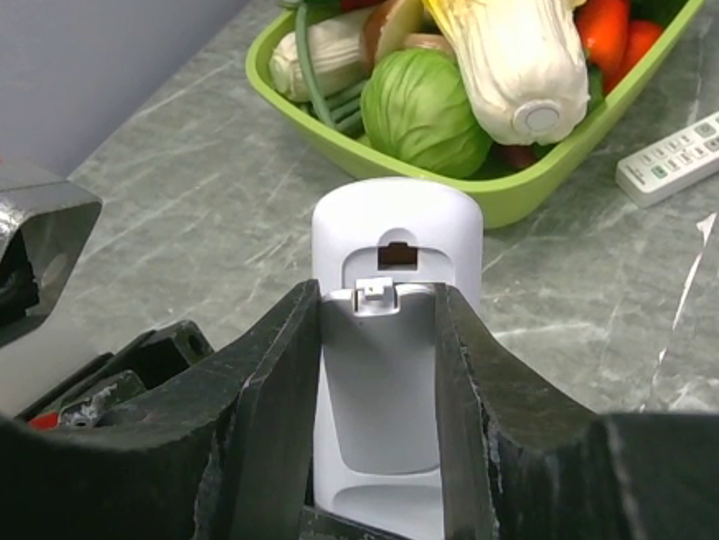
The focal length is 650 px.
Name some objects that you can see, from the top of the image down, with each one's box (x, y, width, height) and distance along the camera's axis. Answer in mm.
- red chili pepper: [604, 20, 61, 76], 500 mm
- brown mushroom: [402, 33, 53, 26], 496 mm
- green round cabbage: [361, 48, 130, 130], 429 mm

